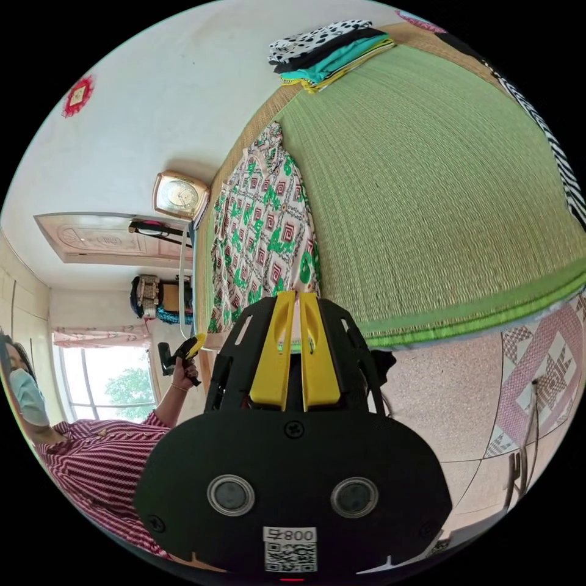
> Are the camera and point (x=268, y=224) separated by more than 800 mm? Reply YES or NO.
NO
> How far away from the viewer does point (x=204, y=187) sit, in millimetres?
The depth is 838 mm.
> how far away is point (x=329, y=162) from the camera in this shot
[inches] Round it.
Depth: 10 in.
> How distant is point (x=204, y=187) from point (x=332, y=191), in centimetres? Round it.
It comes to 99 cm.
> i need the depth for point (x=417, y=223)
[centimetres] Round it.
The camera is 17 cm from point (x=417, y=223).
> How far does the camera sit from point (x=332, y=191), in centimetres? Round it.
Approximately 26 cm.
